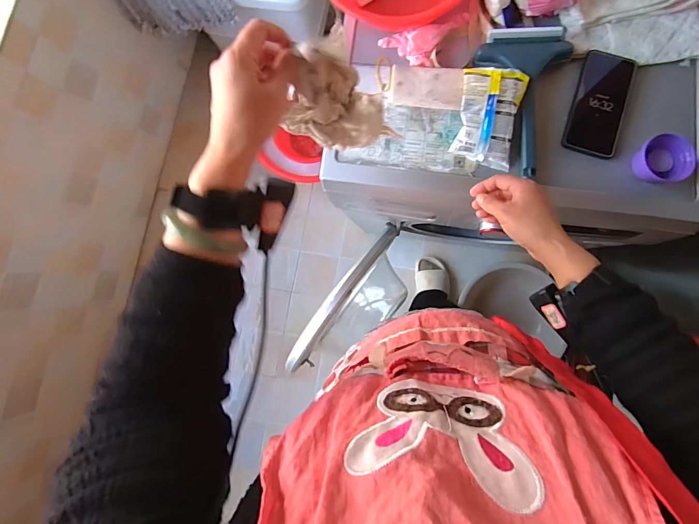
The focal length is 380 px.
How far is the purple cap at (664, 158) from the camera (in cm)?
55.0
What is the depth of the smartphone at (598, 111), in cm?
58.3
